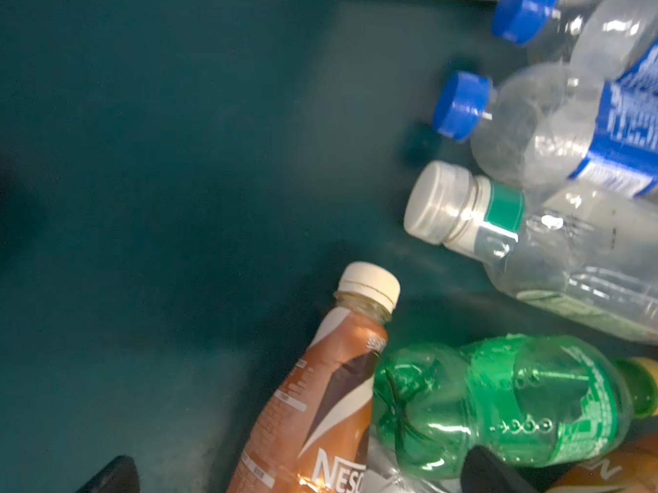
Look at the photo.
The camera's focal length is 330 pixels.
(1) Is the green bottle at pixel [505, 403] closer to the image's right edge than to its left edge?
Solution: yes
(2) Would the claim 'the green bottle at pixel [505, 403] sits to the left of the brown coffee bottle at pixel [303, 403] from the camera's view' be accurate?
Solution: no
